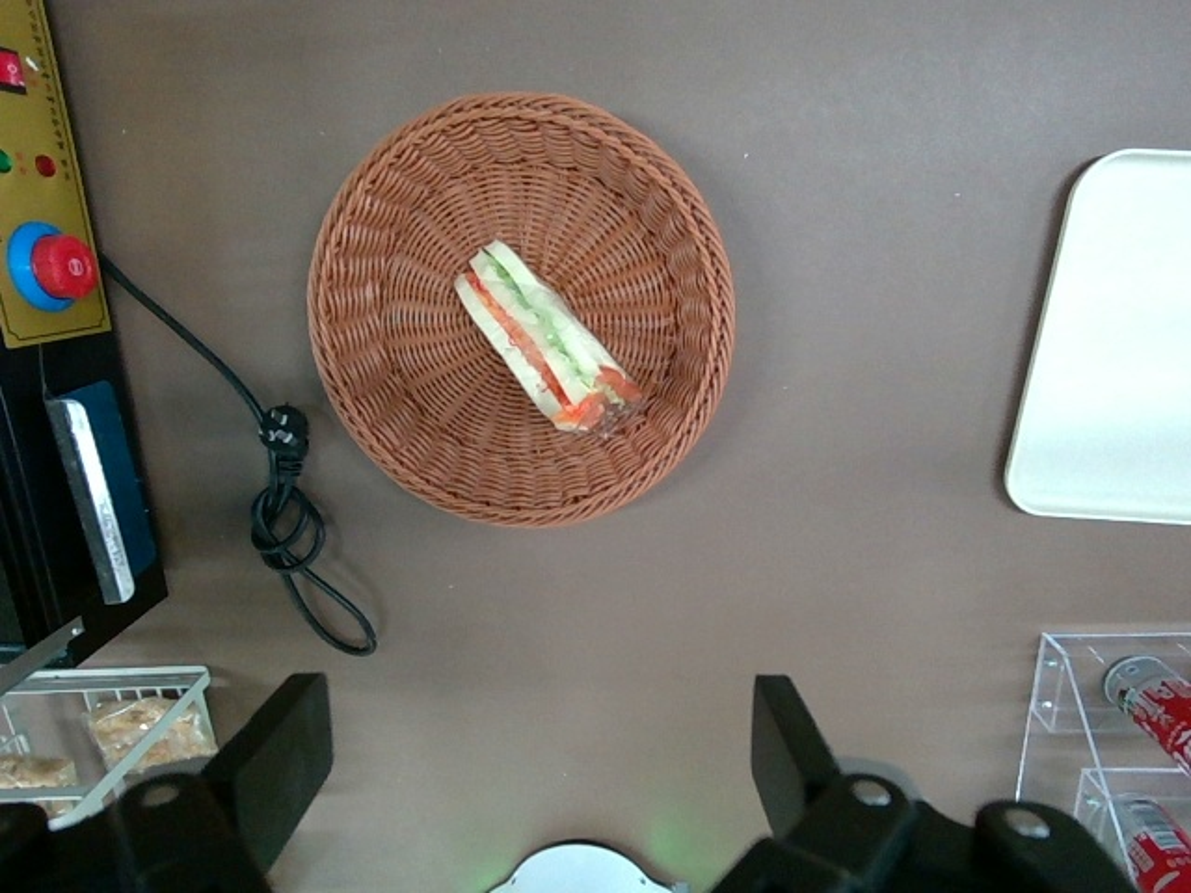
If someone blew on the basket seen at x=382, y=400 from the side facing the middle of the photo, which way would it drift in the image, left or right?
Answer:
left
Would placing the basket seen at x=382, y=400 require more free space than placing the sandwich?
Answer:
yes
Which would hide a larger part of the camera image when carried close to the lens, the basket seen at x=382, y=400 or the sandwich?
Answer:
the basket
